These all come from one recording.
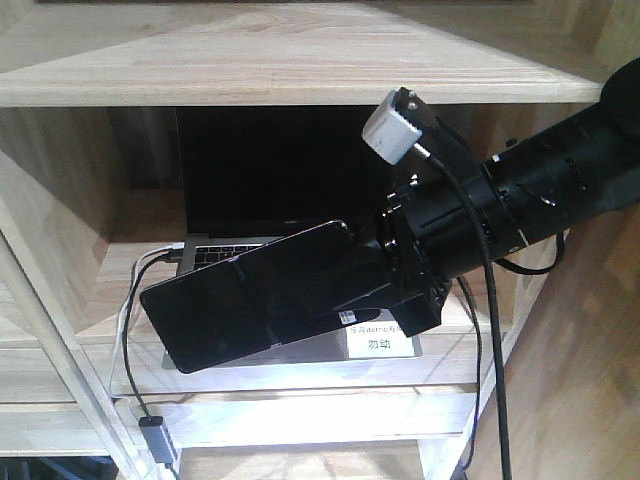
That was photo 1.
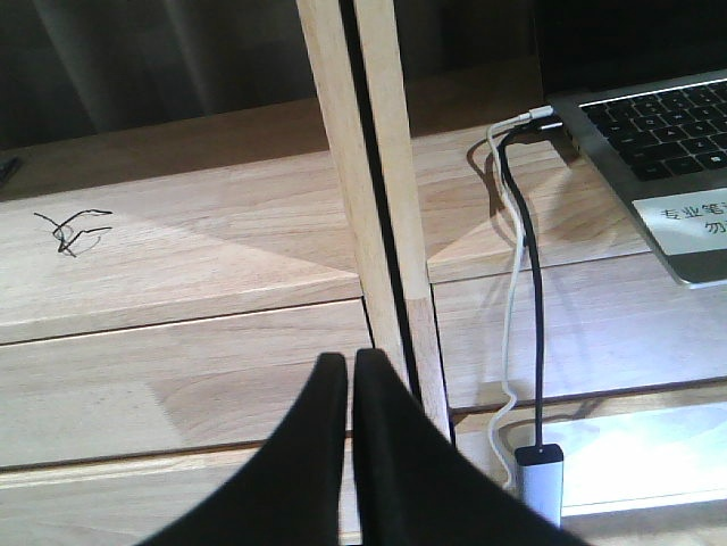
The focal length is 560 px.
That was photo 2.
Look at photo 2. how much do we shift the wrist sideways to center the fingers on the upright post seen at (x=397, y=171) Approximately 2.8 cm to the right.
